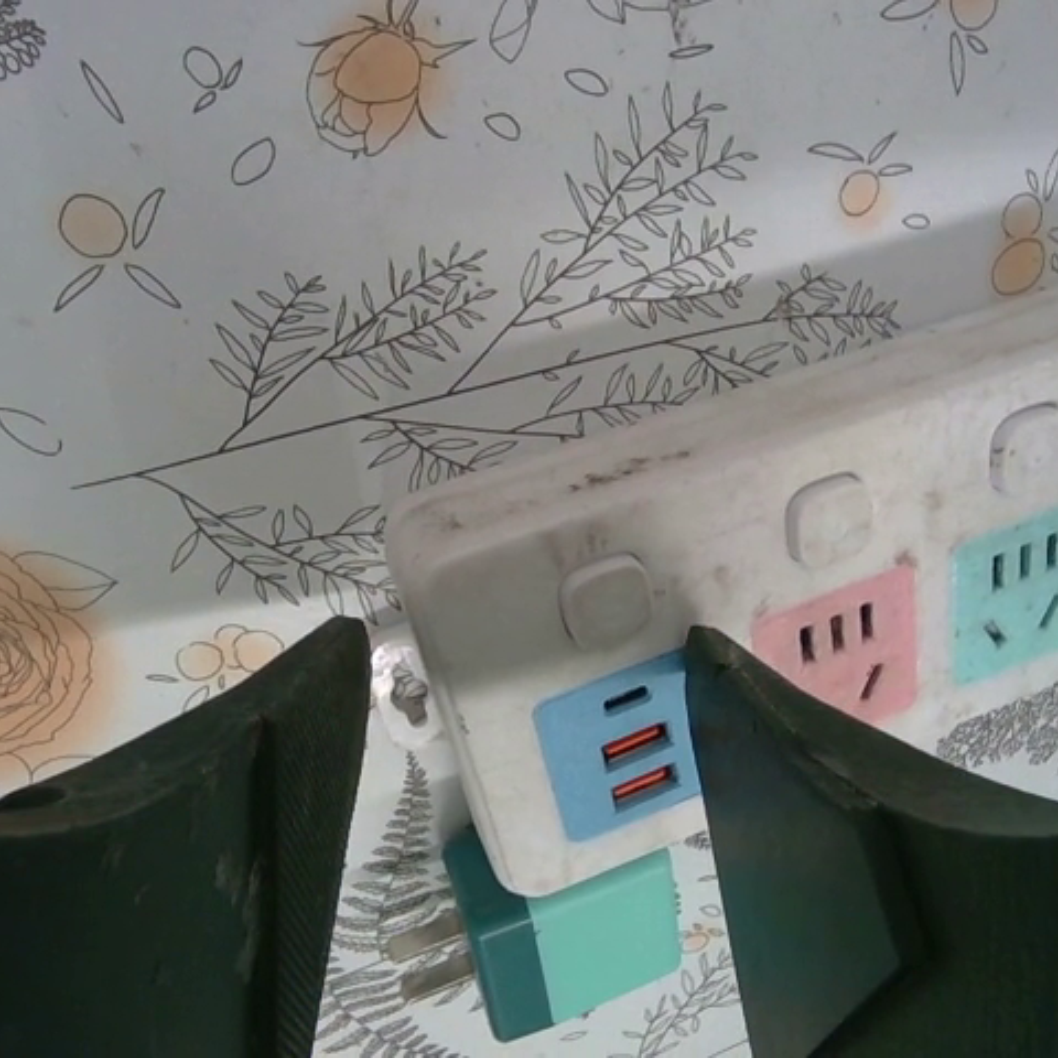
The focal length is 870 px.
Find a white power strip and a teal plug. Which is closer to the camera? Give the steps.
White power strip: pixel (933, 490), depth: about 15.3 cm
Teal plug: pixel (552, 957), depth: about 17.5 cm
Depths: 15.3 < 17.5
Closer: white power strip
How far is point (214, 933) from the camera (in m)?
0.079
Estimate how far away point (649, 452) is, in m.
0.136
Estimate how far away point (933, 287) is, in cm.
17.3
